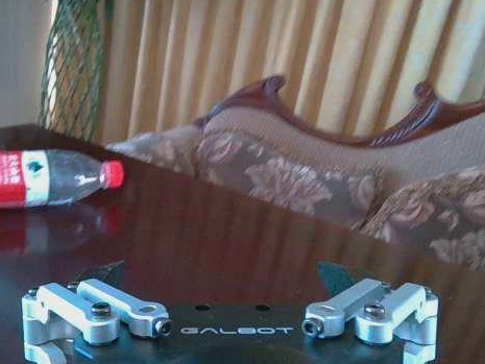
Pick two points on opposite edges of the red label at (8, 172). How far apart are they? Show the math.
Real size ≈ 5.9 cm
Edges: (7, 151), (10, 206)
Apparent size = √((10 − 7)² + (206 − 151)²) = 55 px
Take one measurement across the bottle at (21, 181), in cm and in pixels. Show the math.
Real size ≈ 6.0 cm
Edges: (21, 151), (22, 207)
Apparent size = √((22 − 21)² + (207 − 151)²) = 56 px
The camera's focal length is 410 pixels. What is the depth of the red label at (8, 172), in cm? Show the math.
Distance from the camera = focal length × real size ÷ apparent size = 410 × 5.9 ÷ 55 = 44.0 cm
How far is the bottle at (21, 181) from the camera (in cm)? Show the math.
Distance from the camera = focal length × real size ÷ apparent size = 410 × 6.0 ÷ 56 = 43.9 cm
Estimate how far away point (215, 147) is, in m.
1.59
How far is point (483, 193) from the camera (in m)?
1.22
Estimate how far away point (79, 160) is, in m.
0.47
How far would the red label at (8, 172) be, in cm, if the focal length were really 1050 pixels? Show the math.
Distance from the camera = focal length × real size ÷ apparent size = 1050 × 5.9 ÷ 55 = 112.6 cm
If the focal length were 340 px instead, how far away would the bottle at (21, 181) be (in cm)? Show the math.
Distance from the camera = focal length × real size ÷ apparent size = 340 × 6.0 ÷ 56 = 36.4 cm
